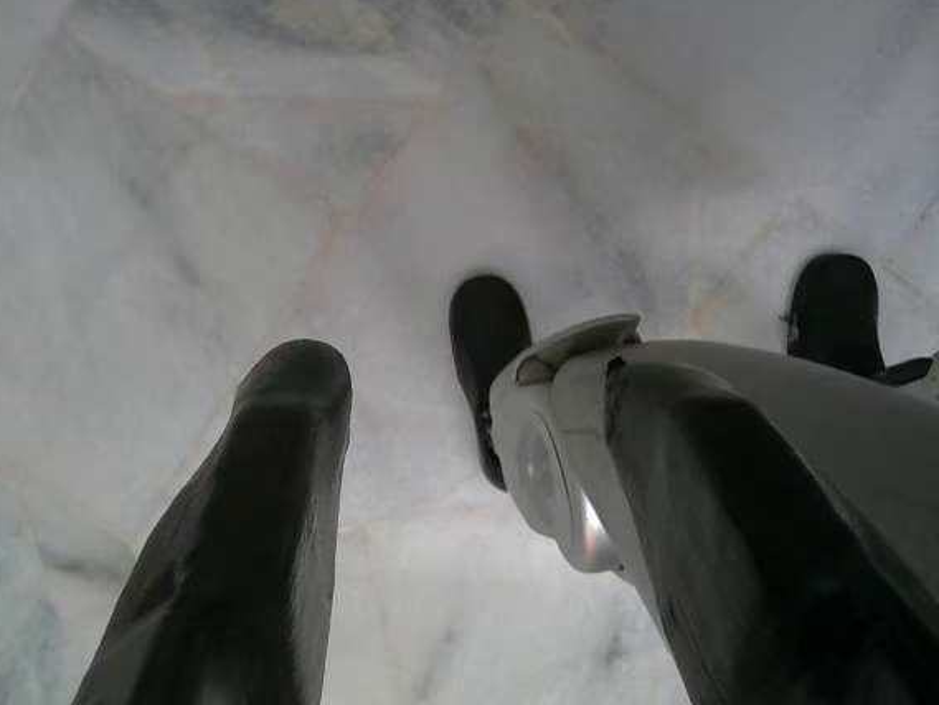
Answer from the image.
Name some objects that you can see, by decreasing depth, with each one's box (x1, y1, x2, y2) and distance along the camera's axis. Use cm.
1. black shoe: [449, 276, 531, 490], 60.6 cm
2. black shoe: [787, 254, 885, 376], 60.1 cm

